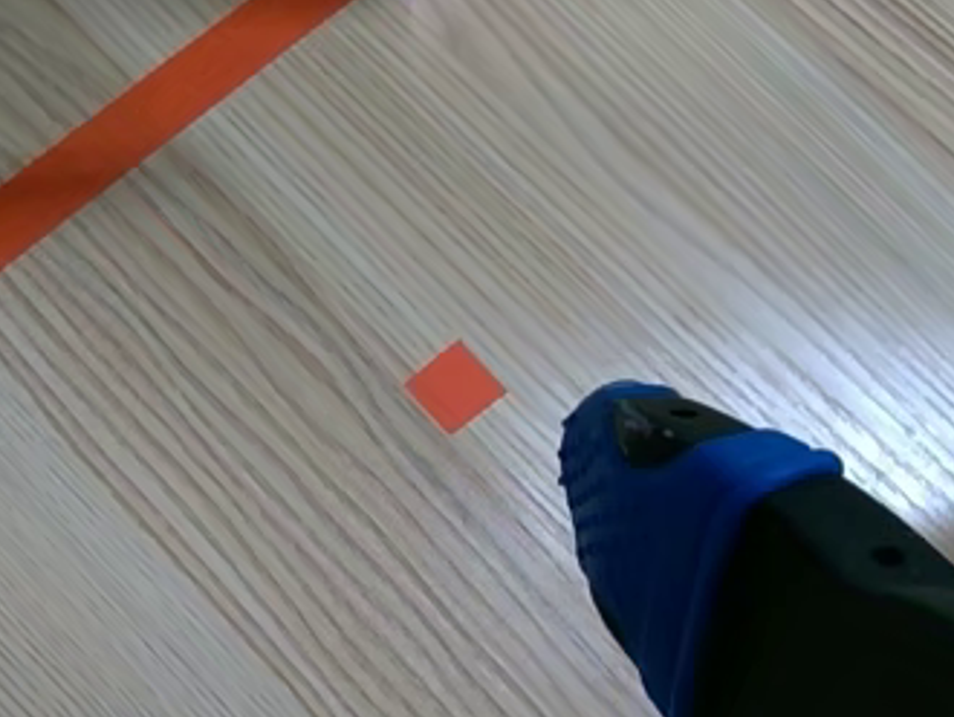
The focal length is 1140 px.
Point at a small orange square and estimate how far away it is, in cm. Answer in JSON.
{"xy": [455, 385], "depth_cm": 30.7}
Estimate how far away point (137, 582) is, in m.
0.289
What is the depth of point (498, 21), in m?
0.337
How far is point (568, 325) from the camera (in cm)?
31.2
